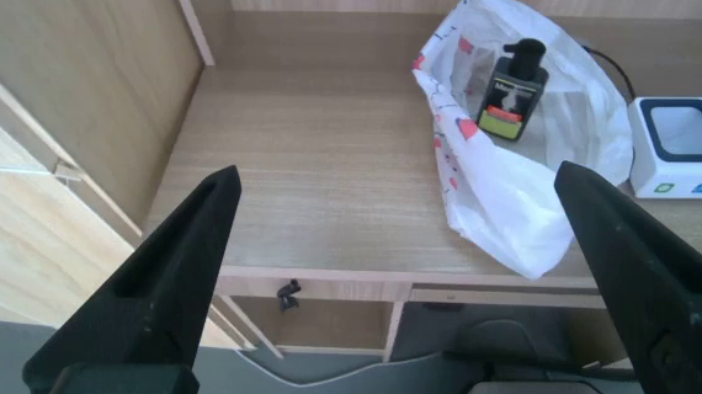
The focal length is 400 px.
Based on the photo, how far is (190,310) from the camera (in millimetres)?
95

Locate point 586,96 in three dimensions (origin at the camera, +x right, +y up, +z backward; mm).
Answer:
(288, 123, -497)

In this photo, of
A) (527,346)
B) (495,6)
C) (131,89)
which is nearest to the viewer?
(131,89)

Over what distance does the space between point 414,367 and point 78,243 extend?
800 millimetres

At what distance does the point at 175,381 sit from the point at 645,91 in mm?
703

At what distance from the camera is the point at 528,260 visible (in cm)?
38.8

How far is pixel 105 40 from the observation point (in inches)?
16.42

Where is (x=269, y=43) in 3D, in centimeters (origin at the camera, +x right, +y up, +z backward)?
(-12.8, 23.8, -63.8)

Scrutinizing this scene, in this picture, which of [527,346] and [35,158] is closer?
[35,158]

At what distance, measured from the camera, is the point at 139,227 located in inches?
19.67

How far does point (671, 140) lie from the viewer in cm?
45.2

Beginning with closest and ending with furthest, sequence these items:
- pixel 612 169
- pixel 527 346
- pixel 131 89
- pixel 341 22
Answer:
pixel 612 169, pixel 131 89, pixel 341 22, pixel 527 346

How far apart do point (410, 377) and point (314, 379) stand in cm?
23.6

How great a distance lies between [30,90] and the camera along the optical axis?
0.34 m

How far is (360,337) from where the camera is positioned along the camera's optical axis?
3.117 ft

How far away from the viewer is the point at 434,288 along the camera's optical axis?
51.3 centimetres

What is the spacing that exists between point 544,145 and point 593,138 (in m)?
0.06

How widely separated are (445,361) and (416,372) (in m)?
0.08

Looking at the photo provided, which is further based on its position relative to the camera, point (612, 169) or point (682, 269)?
point (612, 169)

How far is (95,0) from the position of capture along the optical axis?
39.9 centimetres

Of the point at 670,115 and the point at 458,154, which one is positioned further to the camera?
the point at 670,115

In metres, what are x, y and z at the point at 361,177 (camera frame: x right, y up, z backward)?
(0.012, 0.022, -0.496)

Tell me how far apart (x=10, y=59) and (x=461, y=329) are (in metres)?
1.03
